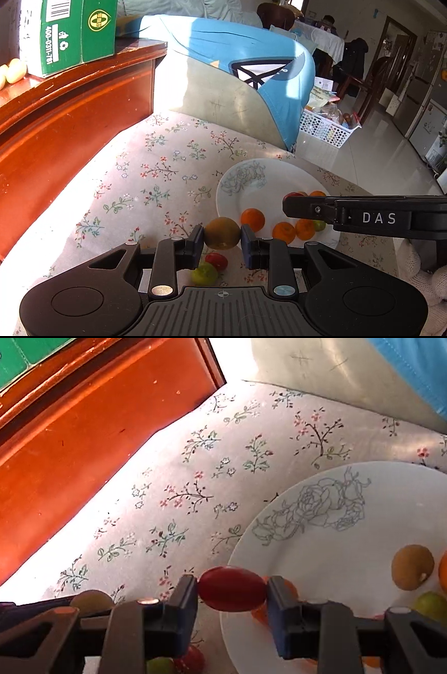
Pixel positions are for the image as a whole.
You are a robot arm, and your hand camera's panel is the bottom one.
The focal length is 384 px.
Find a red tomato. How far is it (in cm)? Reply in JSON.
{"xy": [232, 589], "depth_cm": 13.6}
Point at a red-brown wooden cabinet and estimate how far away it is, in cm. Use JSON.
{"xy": [56, 437], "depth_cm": 38.8}
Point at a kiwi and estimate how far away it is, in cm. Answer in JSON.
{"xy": [413, 565], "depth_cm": 21.2}
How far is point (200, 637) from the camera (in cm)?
26.5
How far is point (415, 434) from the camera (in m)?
0.303
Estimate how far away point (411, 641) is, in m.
0.071
